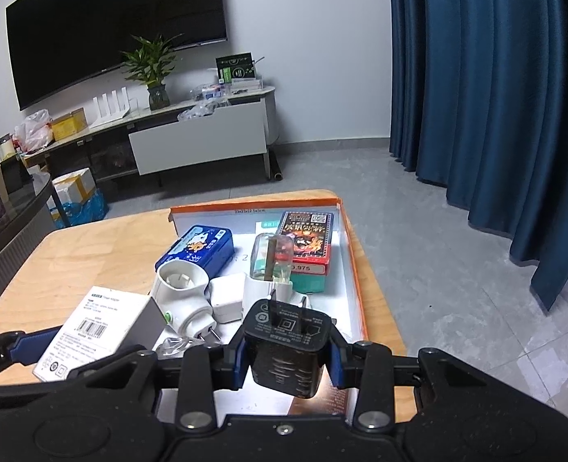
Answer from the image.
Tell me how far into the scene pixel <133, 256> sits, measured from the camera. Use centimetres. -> approx. 39.8 cm
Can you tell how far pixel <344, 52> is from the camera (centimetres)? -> approx. 148.2 cm
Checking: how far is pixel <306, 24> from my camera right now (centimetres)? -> approx. 138.7 cm
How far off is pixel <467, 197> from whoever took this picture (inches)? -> approx. 45.0 in
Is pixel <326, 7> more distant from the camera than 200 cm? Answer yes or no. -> no
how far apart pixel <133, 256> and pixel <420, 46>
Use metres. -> approx. 1.480 m
